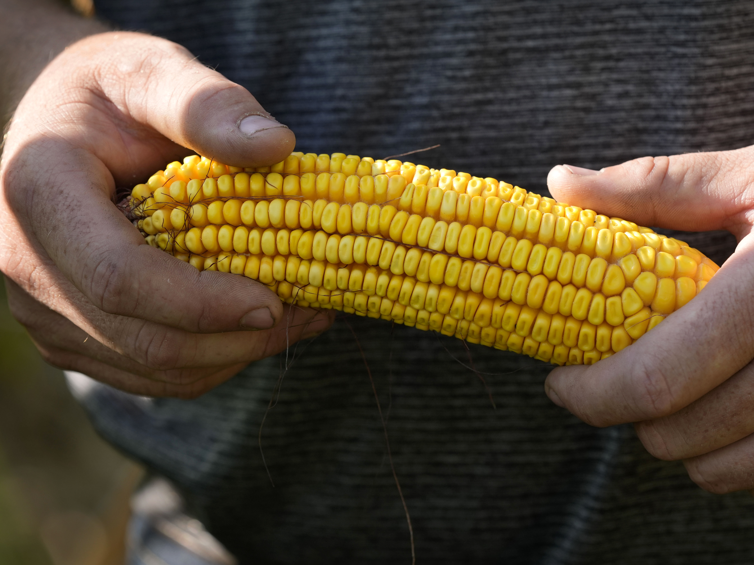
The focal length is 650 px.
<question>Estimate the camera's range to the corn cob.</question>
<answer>8.0 in</answer>
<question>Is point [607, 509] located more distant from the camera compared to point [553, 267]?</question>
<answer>yes</answer>
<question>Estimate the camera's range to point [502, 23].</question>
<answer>9.7 in</answer>
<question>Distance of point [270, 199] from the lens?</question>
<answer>8.0 in</answer>
